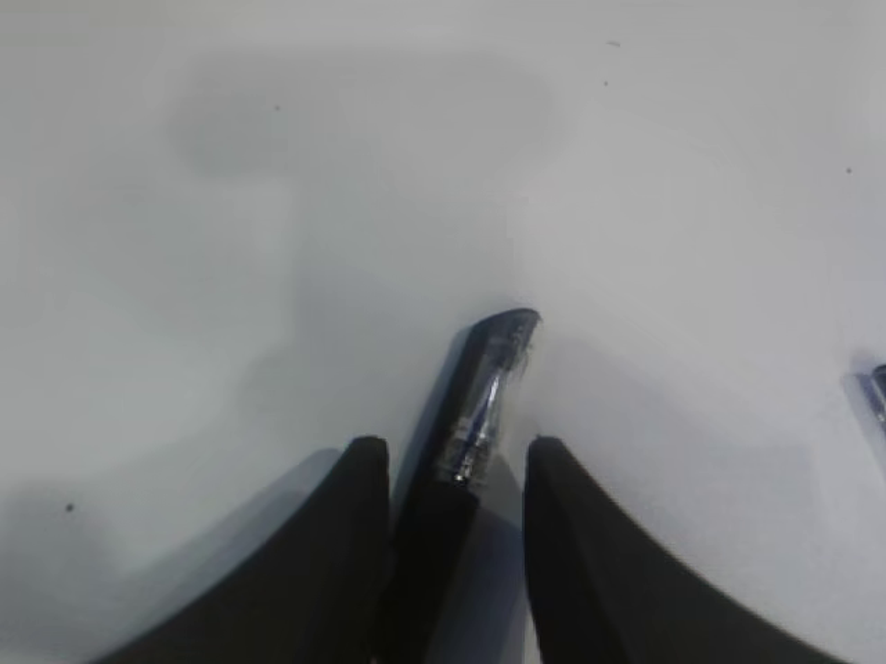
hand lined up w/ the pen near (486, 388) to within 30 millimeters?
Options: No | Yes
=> Yes
